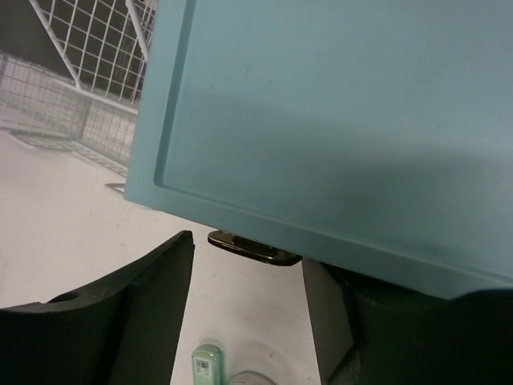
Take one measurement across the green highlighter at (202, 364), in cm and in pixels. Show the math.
Actual span: about 2.5 cm
Endpoints: (192, 364), (222, 364)
Span in the image = 222 - 192 = 30 px
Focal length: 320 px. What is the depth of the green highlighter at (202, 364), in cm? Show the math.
Distance from the camera = focal length * actual span / span in the image = 320 * 2.5 / 30 = 26.7 cm
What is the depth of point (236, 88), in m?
0.100
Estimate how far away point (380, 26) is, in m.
0.081
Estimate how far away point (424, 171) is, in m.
0.077
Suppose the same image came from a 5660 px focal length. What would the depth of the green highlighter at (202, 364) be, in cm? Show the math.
Distance from the camera = focal length * actual span / span in the image = 5660 * 2.5 / 30 = 471.7 cm
